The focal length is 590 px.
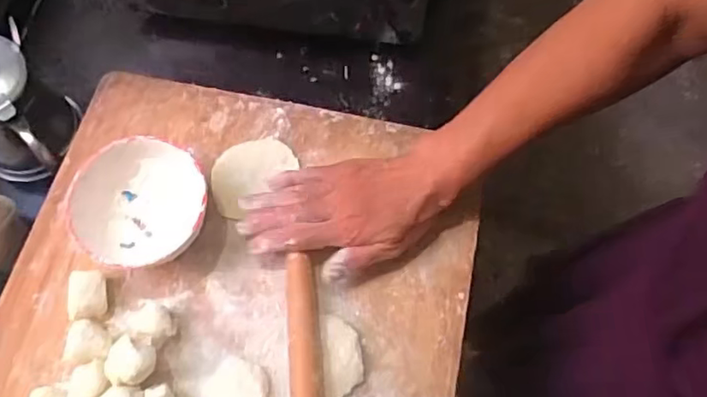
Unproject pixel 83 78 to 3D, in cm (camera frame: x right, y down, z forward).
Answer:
(-33.8, -15.1, 71.9)

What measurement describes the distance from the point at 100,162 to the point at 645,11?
0.433 meters

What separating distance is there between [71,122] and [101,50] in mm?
116

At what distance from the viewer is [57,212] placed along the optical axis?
0.530 m

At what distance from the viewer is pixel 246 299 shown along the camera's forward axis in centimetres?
50.0

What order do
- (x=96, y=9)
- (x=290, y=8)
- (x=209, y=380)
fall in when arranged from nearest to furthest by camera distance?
(x=209, y=380) → (x=290, y=8) → (x=96, y=9)

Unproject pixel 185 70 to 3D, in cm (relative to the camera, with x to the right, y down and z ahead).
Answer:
(-22.1, -16.8, 76.3)

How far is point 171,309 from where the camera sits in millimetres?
490

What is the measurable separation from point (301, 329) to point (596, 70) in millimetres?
292

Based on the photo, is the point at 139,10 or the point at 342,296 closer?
the point at 342,296

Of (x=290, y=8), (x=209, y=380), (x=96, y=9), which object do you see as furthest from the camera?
(x=96, y=9)

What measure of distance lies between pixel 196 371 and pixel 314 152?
8.69 inches

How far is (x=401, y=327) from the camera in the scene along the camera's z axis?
49.3 centimetres

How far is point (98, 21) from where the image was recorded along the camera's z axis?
741mm

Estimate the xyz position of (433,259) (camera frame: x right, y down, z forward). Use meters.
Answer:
(0.069, 0.053, 0.519)

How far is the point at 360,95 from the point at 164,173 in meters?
0.272

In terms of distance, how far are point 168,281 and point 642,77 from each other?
410mm

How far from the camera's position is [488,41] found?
1.658m

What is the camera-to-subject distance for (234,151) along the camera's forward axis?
549mm

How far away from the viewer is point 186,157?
498mm

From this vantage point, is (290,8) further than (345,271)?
Yes

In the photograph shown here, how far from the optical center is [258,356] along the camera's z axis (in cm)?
48.3

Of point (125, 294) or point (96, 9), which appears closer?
point (125, 294)
